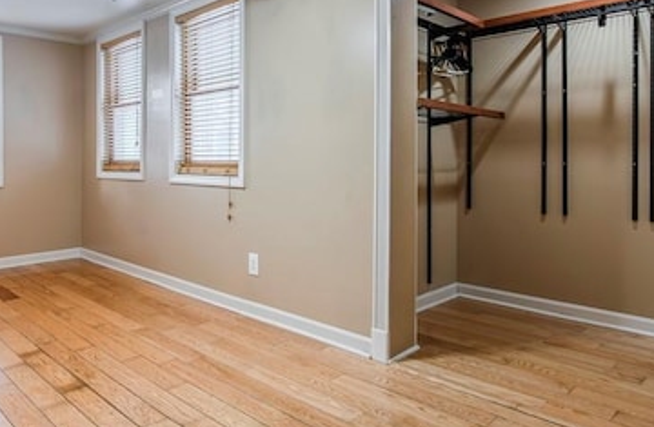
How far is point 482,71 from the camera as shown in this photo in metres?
3.79

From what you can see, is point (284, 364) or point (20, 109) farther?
point (20, 109)

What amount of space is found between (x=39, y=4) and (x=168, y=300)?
2.64m

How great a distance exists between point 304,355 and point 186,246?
1.56 meters

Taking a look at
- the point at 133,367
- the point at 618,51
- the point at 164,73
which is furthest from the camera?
the point at 164,73

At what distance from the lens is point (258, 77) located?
10.5 ft

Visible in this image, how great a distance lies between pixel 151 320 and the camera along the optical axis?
3.24 meters

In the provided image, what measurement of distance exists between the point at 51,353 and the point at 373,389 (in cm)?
173

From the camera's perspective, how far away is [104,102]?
15.4 feet

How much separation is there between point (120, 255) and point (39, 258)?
1000mm

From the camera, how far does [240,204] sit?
11.2 ft

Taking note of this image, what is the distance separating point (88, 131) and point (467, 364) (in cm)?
426

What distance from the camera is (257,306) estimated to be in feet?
11.0

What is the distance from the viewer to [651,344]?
3.10 meters

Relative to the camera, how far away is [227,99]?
348cm

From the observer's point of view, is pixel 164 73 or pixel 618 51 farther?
pixel 164 73

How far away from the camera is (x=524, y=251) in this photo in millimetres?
3718

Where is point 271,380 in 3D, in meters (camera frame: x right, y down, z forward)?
(-0.28, 0.79, 2.46)

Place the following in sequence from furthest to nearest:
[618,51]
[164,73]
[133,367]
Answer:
[164,73] > [618,51] > [133,367]

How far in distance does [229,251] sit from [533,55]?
2.56m

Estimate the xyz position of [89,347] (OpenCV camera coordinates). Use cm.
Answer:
(-134, 74, 276)

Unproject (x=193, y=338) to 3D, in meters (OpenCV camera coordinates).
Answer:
(-0.80, 0.73, 2.95)

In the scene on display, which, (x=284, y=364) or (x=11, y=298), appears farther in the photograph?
(x=11, y=298)
